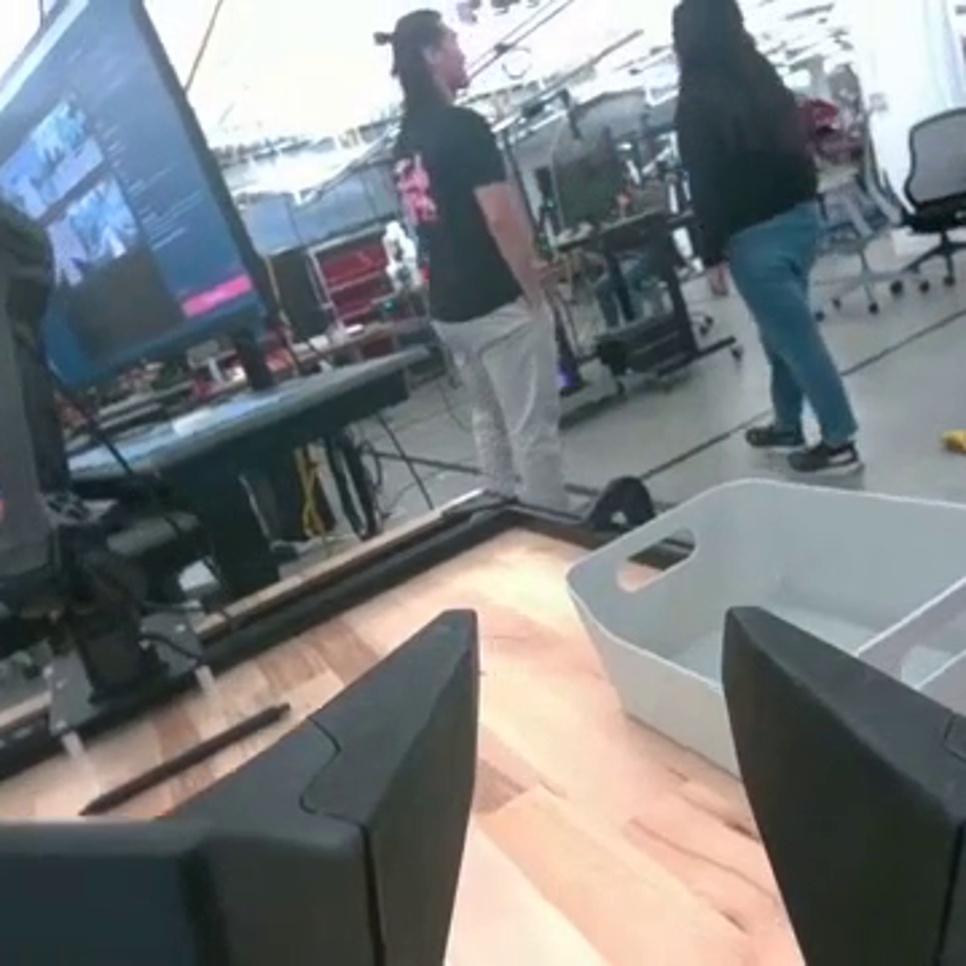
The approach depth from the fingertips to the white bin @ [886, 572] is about 12 inches.
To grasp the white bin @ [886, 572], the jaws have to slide right.
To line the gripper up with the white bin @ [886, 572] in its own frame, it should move 7 inches right and 5 inches down.
